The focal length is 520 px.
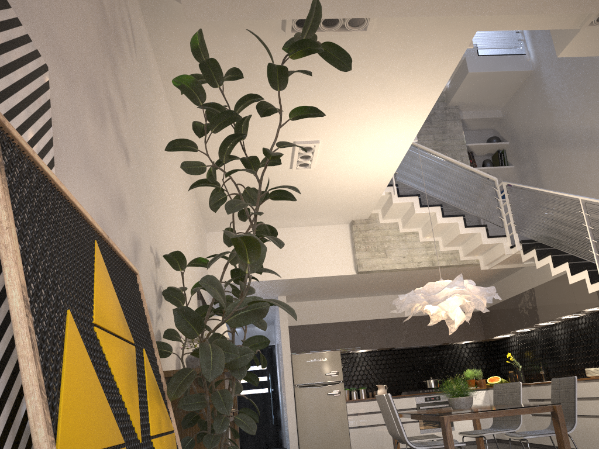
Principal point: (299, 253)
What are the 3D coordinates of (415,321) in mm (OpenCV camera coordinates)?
(2100, 1235, 9368)

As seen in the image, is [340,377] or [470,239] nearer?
[470,239]

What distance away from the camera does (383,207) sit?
7914 millimetres

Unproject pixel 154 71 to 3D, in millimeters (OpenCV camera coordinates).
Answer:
(-1093, -1369, 3894)

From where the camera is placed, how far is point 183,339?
4309 mm

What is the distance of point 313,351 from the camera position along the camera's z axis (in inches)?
357

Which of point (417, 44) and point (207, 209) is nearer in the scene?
point (417, 44)

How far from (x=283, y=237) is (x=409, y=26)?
14.8 ft

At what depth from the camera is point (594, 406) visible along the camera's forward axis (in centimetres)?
606

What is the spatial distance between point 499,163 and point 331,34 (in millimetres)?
5941

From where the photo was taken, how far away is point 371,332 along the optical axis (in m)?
9.25

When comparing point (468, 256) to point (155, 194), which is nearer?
point (155, 194)

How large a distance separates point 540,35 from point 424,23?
4.87 m

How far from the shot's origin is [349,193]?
697 centimetres

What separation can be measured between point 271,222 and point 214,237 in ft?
3.02

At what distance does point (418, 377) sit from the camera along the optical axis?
371 inches

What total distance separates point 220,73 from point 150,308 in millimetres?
1535

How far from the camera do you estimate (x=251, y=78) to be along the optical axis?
4.34 meters

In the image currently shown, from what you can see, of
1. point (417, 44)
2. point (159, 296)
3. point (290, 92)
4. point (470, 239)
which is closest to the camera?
point (159, 296)

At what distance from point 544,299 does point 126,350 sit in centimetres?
694

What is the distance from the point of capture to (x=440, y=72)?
4.50 metres

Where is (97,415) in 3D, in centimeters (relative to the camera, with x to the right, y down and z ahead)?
(-50, 40, 129)

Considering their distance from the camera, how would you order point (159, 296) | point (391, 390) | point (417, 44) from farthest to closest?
point (391, 390) → point (417, 44) → point (159, 296)
